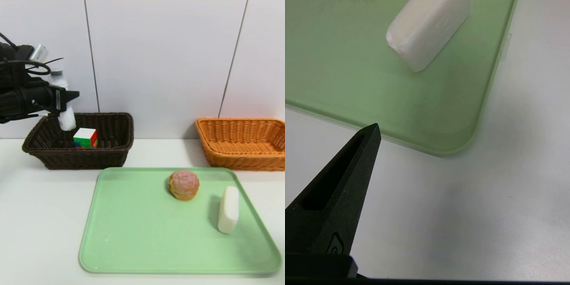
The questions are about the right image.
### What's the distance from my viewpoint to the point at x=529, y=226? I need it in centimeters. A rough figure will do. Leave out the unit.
23

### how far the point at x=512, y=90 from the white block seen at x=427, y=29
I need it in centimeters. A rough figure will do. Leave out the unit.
10

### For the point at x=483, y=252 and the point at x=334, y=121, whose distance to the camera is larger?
point at x=334, y=121

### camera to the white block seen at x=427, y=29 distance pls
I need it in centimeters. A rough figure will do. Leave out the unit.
22

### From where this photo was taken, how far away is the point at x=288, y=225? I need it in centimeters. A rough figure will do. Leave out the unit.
8

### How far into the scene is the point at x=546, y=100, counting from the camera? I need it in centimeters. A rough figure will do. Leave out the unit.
24

